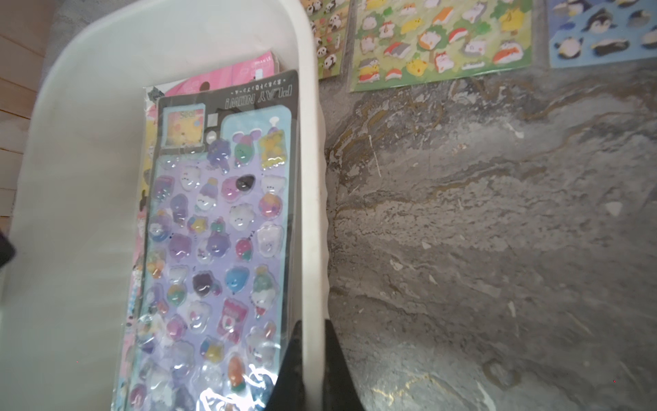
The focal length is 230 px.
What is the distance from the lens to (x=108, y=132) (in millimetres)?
143

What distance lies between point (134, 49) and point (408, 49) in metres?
0.169

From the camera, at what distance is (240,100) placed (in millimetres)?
124

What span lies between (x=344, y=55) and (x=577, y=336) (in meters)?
0.192

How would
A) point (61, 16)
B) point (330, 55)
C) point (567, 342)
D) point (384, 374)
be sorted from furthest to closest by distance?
point (61, 16) > point (330, 55) > point (384, 374) > point (567, 342)

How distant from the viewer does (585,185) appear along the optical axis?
4.18 inches

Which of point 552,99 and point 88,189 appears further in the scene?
point 88,189

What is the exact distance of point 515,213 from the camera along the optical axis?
4.55 inches

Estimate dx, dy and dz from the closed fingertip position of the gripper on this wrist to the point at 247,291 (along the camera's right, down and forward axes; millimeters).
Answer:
(-35, -10, 18)

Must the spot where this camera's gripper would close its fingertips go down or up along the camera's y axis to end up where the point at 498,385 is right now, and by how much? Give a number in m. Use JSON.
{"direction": "down", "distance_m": 0.030}

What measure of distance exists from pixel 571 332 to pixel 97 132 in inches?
10.44

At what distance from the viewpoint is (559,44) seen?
4.56 inches

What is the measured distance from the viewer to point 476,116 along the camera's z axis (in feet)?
0.419

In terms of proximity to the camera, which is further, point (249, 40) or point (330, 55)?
point (330, 55)

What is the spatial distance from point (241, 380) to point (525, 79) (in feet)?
0.661

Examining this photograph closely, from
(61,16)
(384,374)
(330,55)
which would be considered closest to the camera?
(384,374)

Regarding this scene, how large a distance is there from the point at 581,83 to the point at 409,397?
17.1cm

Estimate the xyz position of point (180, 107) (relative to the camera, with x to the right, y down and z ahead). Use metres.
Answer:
(-0.084, -0.055, 0.141)

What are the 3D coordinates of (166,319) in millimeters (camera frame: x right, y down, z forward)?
(-82, 59, 126)

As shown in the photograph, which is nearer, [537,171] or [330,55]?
[537,171]

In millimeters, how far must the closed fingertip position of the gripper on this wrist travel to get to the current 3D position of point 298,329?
19

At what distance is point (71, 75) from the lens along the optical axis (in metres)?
0.126

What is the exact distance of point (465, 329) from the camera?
118 mm

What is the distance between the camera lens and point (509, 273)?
11.4 centimetres

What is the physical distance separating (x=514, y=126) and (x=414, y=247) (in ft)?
0.256

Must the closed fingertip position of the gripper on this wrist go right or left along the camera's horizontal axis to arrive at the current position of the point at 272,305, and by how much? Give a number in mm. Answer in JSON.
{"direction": "left", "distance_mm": 22}

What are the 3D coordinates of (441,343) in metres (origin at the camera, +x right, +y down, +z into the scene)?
(0.066, 0.069, 0.121)
